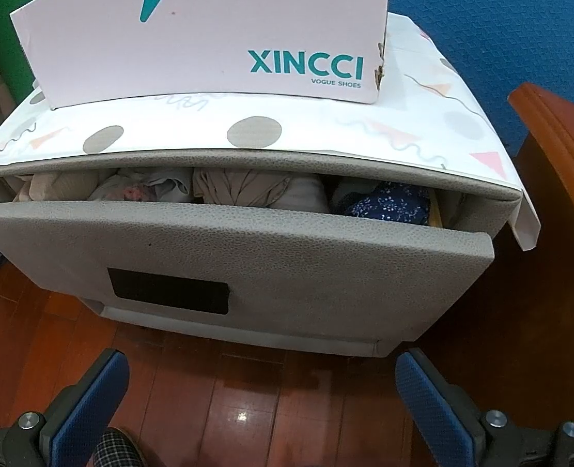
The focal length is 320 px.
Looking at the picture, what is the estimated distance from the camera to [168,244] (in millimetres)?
170

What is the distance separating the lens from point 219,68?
17.4 centimetres

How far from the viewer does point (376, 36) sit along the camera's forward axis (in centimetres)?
14.5

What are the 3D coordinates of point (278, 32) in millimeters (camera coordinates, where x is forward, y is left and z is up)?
(152, 3, 113)

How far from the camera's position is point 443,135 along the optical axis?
170 mm

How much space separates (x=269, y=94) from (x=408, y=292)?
152mm

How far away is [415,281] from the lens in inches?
6.89

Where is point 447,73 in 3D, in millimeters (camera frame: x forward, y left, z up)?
(226, -142, 142)

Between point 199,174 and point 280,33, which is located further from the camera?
point 199,174

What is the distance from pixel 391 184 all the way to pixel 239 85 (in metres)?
0.113

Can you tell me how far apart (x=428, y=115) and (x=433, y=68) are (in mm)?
92

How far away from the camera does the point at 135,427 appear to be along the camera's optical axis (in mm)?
454

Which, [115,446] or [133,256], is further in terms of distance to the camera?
[115,446]

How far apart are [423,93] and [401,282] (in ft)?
0.444

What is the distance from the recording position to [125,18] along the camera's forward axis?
143 millimetres

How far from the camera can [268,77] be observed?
0.177 metres

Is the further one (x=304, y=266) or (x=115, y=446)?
(x=115, y=446)
